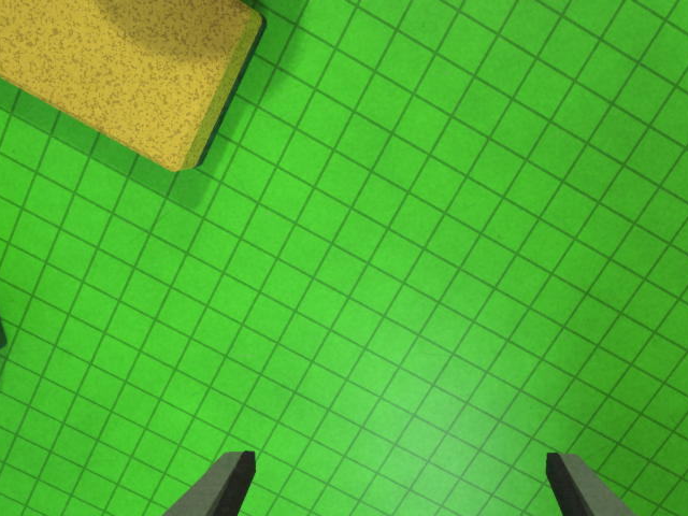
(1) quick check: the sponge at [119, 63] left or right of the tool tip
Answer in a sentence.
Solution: In this image, the sponge at [119, 63] sits on the gripper's left.
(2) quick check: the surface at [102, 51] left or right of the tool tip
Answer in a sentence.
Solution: In this image, the surface at [102, 51] sits on the gripper's left.
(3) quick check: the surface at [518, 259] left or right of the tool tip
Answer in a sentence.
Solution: In this image, the surface at [518, 259] sits on the gripper's right.
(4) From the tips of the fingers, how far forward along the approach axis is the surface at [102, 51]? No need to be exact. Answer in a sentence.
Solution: The forward offset of the surface at [102, 51] from the gripper's fingertips along the tool axis is 4 inches.
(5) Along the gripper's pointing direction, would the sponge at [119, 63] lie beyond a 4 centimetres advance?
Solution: yes
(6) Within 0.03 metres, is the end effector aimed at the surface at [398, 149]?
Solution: no
